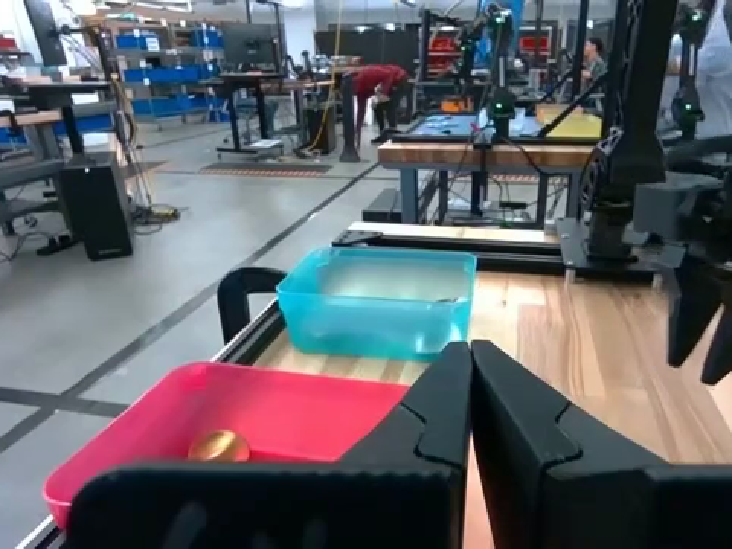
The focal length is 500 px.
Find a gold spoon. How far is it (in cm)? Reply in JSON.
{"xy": [220, 447], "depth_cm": 33.4}
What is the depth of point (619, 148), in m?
0.566
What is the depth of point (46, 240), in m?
3.298
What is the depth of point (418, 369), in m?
0.452
